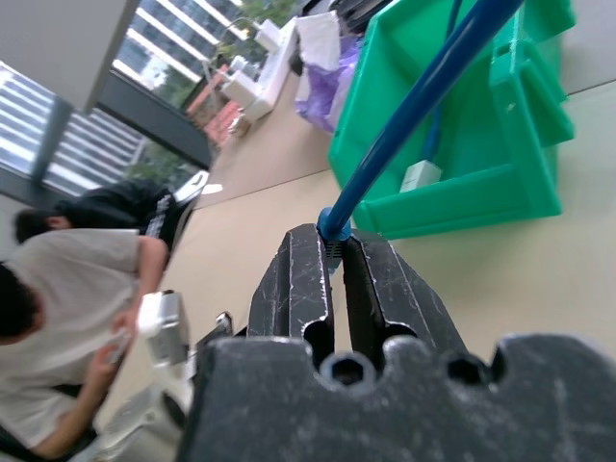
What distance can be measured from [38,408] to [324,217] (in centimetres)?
116.4

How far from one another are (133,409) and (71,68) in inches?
45.89

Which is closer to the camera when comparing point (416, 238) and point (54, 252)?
point (416, 238)

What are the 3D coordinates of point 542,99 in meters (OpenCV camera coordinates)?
(0.120, -0.066, 0.189)

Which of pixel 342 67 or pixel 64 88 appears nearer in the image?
pixel 342 67

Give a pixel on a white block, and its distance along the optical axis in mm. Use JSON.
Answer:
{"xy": [421, 174], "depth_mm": 262}

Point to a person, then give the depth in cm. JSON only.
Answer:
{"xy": [58, 288], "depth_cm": 92.0}

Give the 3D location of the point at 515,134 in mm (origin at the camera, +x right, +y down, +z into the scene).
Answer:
(101, -45, 178)

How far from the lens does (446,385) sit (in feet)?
0.15

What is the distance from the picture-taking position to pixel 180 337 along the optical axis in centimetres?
25.9

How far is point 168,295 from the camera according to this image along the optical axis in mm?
277

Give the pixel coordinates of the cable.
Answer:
(423, 95)

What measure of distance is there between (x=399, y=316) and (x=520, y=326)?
0.15 meters

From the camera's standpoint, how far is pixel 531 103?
0.19 metres

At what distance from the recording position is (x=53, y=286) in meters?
0.92

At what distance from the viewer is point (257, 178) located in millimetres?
593

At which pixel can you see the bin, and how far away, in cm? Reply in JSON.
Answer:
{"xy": [453, 207], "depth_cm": 21.6}

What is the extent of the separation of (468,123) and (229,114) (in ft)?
2.26

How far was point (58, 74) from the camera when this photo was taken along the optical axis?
111.0cm

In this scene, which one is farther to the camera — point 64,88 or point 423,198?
point 64,88

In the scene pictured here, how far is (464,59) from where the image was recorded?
6.1 cm
